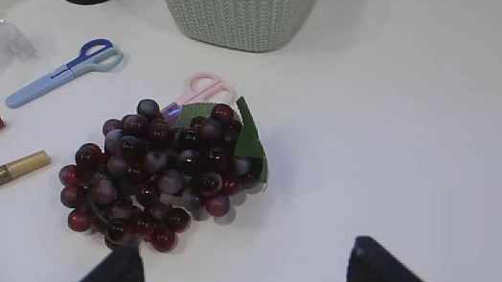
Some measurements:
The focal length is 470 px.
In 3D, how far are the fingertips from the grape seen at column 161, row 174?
9.1 in

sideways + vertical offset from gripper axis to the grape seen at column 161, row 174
2.2 in to the left, 3.3 in down

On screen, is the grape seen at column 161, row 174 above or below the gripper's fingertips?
above

